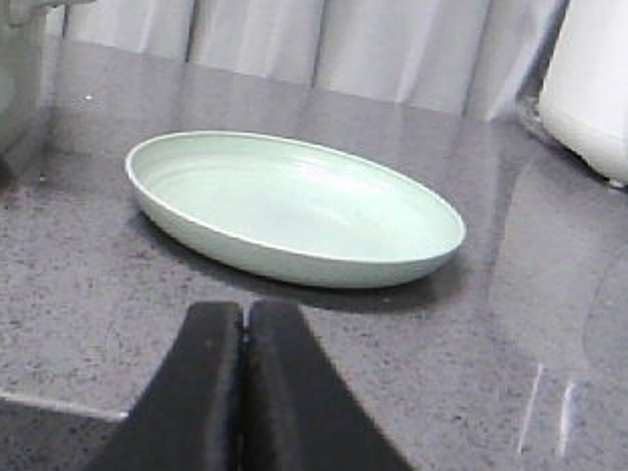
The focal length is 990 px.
[request] Let me know the depth of the point at (413, 204).
[reply] The camera is separated from the point at (413, 204) by 0.62 m.
[request] whats closer to the camera the point at (162, 383) or the point at (407, 83)
[reply] Measured from the camera, the closer of the point at (162, 383) and the point at (407, 83) is the point at (162, 383).
[request] what depth is the point at (323, 7) at
[reply] The scene depth at the point at (323, 7) is 0.96 m.
[request] depth check: the point at (35, 158) beyond the point at (526, 343)?
[reply] yes
